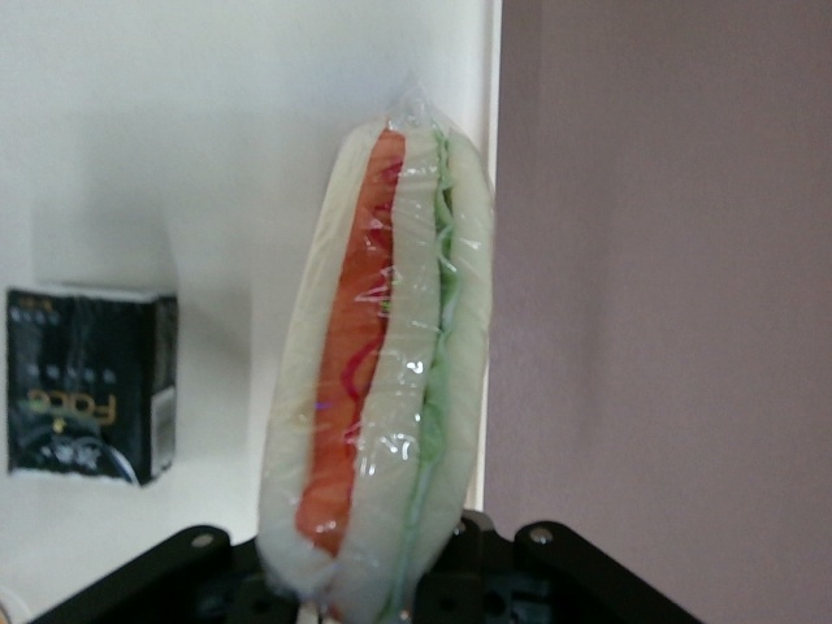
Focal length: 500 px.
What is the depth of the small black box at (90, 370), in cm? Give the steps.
Real size ≈ 6.8 cm
Opposite edges: (88, 477), (93, 297)
Size in pixels = √((93 - 88)² + (477 - 297)²) = 180 px
Depth = focal length · real size / size in pixels = 500 · 6.8 / 180 = 18.9 cm
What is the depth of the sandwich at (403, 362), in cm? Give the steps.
Real size ≈ 4.4 cm
Opposite edges: (286, 339), (483, 379)
Size in pixels = √((483 - 286)² + (379 - 339)²) = 201 px
Depth = focal length · real size / size in pixels = 500 · 4.4 / 201 = 10.9 cm
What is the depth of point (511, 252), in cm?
21.3
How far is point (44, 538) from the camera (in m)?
0.218
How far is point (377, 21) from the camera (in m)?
0.197
